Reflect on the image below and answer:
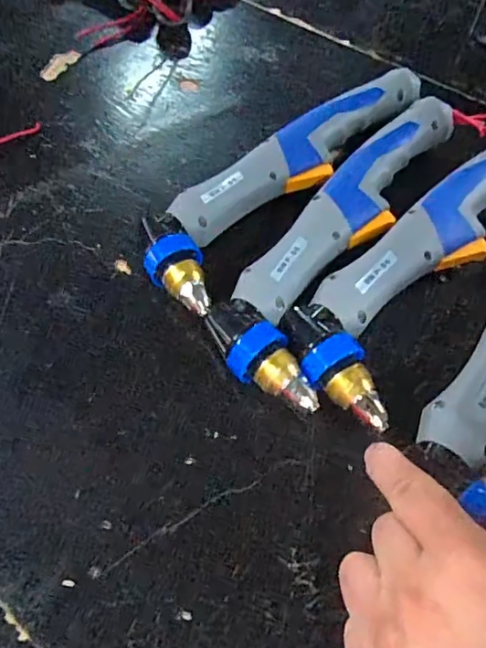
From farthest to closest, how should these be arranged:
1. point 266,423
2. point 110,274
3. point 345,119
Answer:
point 345,119
point 110,274
point 266,423

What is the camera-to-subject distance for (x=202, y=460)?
0.954ft

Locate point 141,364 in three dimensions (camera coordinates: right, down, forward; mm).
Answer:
(-64, 25, 319)

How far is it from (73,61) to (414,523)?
465mm

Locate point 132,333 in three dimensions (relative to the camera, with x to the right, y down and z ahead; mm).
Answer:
(-71, 6, 331)

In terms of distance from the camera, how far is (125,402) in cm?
30.4

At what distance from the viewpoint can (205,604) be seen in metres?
0.256

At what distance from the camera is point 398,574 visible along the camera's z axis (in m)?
0.226

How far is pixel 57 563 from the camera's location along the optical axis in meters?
0.259

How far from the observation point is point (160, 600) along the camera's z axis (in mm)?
255

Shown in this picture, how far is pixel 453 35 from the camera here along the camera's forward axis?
510 millimetres

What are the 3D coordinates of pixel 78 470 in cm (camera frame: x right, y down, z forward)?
(-9.1, 8.0, 28.1)

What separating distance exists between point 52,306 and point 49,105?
0.209 metres

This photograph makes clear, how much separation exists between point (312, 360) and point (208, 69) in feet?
1.026

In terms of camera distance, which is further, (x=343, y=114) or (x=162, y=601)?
(x=343, y=114)

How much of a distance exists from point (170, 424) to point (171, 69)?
0.333m

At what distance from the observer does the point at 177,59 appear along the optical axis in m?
0.477

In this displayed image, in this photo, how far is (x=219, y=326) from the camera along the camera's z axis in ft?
1.014

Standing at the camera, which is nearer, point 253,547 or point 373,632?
point 373,632

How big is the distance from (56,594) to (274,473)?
0.126m

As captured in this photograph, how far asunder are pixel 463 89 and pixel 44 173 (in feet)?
1.210

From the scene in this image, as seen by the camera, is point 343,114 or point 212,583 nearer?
point 212,583

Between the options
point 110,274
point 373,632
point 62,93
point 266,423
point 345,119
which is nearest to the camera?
point 373,632
